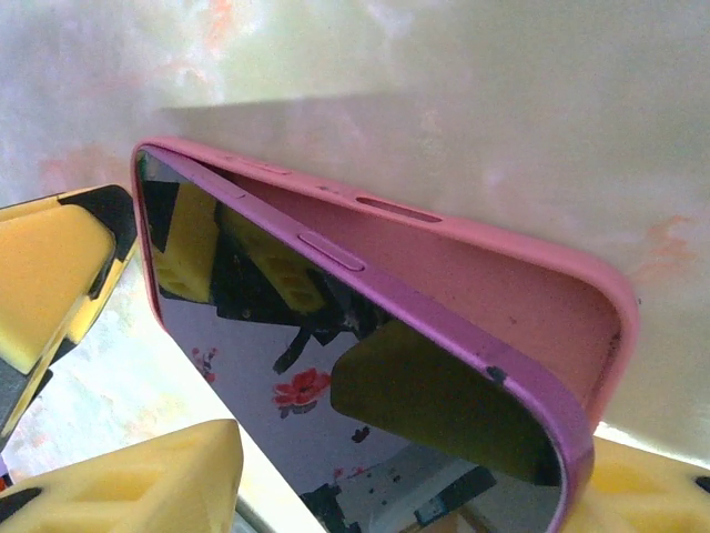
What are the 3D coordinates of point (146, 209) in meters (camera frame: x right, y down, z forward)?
(-0.067, -0.018, 0.135)

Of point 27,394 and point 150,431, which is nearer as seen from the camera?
point 27,394

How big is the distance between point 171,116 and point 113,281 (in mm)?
66

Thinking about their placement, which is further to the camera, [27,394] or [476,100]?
[27,394]

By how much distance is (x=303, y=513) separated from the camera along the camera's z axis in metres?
0.172

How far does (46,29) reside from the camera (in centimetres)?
16.4

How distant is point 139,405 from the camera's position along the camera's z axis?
22.4 centimetres

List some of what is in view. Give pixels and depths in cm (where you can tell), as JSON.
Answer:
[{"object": "case", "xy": [477, 279], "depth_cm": 9.5}, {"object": "phone", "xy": [334, 368]}]

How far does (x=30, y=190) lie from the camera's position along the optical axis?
8.48 inches

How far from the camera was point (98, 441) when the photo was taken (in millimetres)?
276

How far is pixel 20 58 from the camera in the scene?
0.594ft

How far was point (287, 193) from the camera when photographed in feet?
0.380

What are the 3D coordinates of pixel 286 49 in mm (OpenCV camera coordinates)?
(-18, -56, 110)

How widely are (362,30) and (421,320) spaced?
0.228 ft

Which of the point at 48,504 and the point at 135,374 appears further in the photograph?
the point at 135,374

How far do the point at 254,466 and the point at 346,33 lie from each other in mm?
165

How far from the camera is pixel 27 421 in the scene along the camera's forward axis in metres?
0.352

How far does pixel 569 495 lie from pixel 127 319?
0.650 feet
